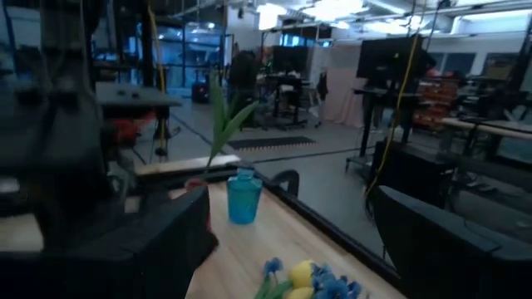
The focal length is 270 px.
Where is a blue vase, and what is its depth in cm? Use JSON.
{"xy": [244, 185], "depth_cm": 50.4}
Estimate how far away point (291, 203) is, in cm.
60.1
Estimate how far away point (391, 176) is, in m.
2.24
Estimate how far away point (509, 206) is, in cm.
223.4
